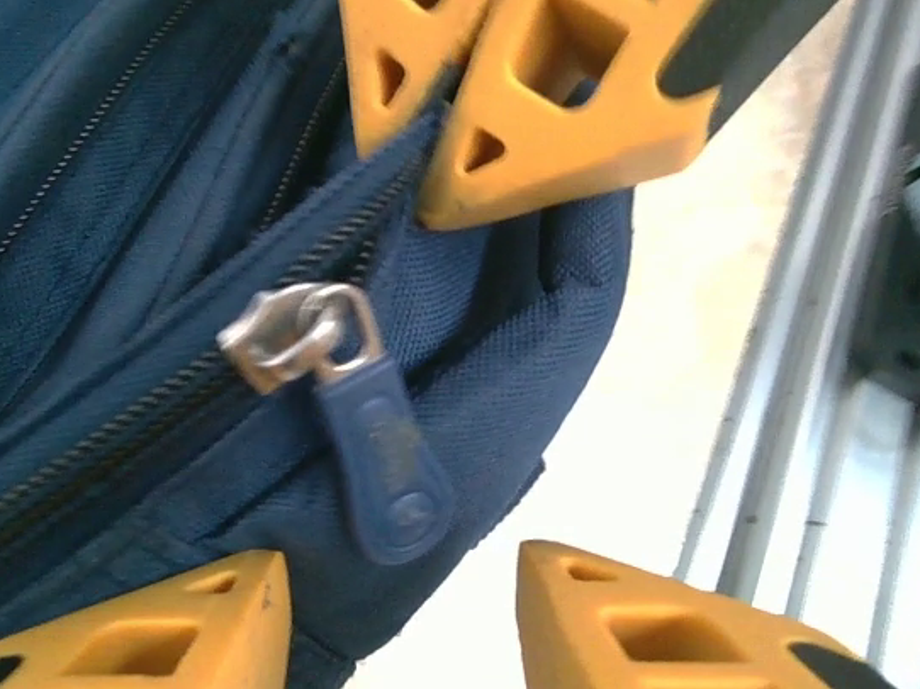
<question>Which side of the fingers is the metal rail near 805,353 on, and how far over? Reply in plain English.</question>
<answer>Seen from the wrist camera, the metal rail near 805,353 is offset from the fingertips by 15.9 cm right.</answer>
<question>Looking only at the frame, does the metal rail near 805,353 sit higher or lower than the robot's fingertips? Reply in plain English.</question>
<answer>The metal rail near 805,353 is higher in the frame.</answer>
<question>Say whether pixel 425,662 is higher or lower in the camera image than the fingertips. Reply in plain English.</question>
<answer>Pixel 425,662 is lower in the camera image.</answer>
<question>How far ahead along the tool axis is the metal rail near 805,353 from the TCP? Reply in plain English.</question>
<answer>The approach-axis offset between the TCP and the metal rail near 805,353 is 16.6 cm.</answer>
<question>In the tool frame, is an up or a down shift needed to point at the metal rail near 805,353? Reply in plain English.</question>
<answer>In the tool frame, the vertical direction toward the metal rail near 805,353 is down.</answer>
